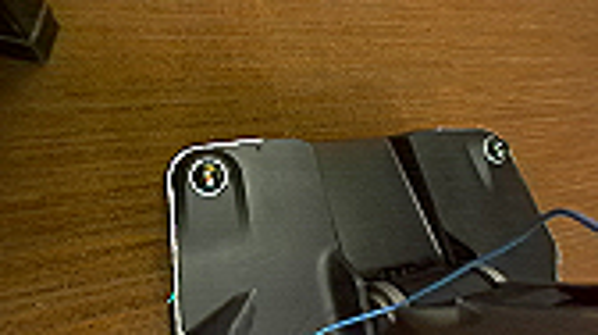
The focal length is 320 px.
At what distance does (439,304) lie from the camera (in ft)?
1.248

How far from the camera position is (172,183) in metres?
0.448

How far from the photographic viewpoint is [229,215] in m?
0.456

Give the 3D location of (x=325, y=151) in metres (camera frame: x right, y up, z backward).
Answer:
(0.049, 0.029, -0.583)

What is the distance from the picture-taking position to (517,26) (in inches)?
44.52

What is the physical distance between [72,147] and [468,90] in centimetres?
109.0

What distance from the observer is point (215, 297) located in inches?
16.36

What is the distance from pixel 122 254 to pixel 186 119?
0.334 metres

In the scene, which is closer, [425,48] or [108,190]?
[108,190]

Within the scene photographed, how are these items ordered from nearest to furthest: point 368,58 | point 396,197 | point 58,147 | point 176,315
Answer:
point 176,315
point 396,197
point 58,147
point 368,58

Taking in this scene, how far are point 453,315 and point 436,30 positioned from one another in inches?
43.35

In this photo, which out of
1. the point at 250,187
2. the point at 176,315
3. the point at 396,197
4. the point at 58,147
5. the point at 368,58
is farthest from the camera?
the point at 368,58

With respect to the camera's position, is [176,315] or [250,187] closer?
[176,315]

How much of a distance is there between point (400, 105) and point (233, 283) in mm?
720

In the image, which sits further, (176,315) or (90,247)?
(90,247)

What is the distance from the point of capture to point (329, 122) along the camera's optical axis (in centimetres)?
86.9

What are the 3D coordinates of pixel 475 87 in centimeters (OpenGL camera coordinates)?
(55.9, 25.5, -102.3)

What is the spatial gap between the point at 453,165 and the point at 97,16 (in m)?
0.890

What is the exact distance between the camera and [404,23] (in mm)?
1007

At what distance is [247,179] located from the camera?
0.482 meters

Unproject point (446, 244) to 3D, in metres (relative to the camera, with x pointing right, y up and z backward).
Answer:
(0.242, -0.125, -0.529)

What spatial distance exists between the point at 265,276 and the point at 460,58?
3.152ft

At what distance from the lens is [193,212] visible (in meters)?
0.446
